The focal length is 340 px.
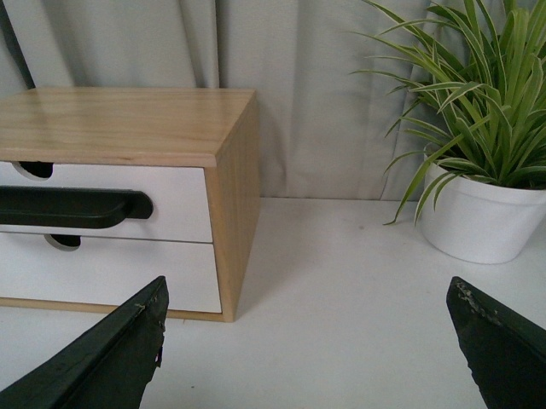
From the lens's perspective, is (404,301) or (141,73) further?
(141,73)

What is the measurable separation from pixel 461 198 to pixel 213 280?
0.331 meters

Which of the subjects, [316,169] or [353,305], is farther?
[316,169]

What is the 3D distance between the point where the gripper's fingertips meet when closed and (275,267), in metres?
0.377

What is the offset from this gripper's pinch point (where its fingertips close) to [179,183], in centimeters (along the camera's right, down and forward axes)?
(-8.9, -4.4, 19.2)

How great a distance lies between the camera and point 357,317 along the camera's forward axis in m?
0.397

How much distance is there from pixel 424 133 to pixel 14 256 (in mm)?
525

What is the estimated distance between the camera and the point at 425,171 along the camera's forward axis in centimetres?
46.8

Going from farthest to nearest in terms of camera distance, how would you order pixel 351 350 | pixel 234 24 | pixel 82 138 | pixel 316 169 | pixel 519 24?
pixel 316 169, pixel 234 24, pixel 519 24, pixel 351 350, pixel 82 138

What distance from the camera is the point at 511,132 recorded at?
0.395 metres

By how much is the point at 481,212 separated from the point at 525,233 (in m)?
0.076

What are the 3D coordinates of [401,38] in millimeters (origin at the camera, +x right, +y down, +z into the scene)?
(173, -230, 455)

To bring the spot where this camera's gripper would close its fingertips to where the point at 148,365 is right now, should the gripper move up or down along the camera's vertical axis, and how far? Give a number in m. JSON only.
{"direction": "down", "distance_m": 0.018}

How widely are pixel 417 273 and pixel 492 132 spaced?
0.667 feet

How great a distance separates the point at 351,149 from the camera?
1.857 ft

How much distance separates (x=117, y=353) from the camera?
7.3cm

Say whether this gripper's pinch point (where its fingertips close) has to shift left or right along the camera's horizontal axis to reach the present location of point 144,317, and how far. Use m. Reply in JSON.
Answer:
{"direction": "left", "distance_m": 0.040}

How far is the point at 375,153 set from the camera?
0.566m

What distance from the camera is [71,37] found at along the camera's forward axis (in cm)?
49.6

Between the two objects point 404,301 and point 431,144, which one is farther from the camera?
point 431,144

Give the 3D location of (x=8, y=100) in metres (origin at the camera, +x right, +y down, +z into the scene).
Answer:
(-0.360, -0.148, 0.459)

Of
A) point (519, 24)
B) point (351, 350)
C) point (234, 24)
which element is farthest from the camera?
point (234, 24)

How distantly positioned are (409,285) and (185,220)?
0.993 ft

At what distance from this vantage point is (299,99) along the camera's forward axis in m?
0.525

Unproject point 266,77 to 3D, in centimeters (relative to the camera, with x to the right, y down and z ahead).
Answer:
(-1.0, -19.5, 50.5)

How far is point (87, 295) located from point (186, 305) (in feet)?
0.382

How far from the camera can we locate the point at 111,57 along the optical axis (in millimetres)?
508
